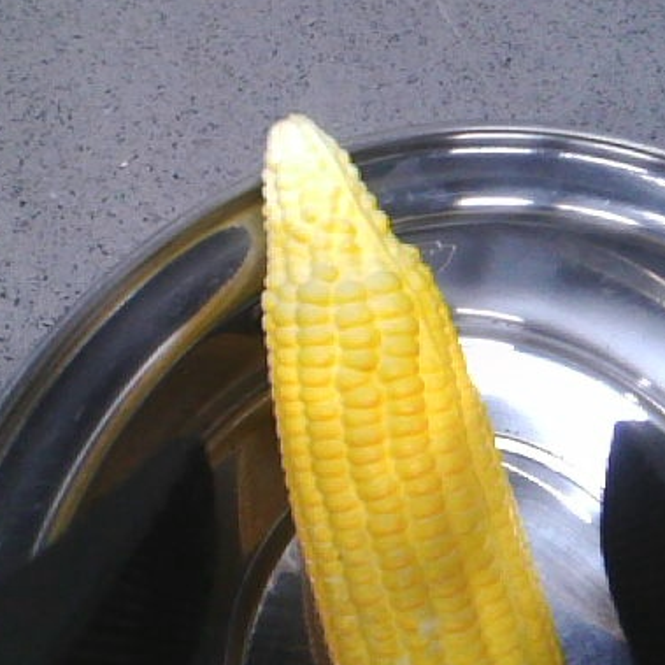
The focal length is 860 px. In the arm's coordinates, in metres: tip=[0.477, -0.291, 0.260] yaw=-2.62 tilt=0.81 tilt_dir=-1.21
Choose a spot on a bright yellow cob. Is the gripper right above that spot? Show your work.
Bright yellow cob: at (430, 600)
Going straight down, the gripper lands at: (368, 516)
Offset right in the picture ≈ 0.012 m
Offset up in the picture ≈ -0.014 m
Picture right, in the arm's axes = (cos(yaw), sin(yaw)) = (cos(-2.62), sin(-2.62)) = (-0.867, -0.498)
Picture up, in the arm's axes = (-sin(yaw), cos(yaw)) = (0.498, -0.867)
Move = offset right * picture right + offset up * picture up = 0.012 * (-0.867, -0.498) + (-0.014) * (0.498, -0.867) = (-0.017, 0.006) m
Goal = tip + move = (0.477, -0.291) + (-0.017, 0.006) = (0.460, -0.285) m
Distance to move = sqrt((-0.017)^2 + 0.006^2) = 0.018 m
Lined up (within 0.02 m)? 0.018 < 0.02, so yes
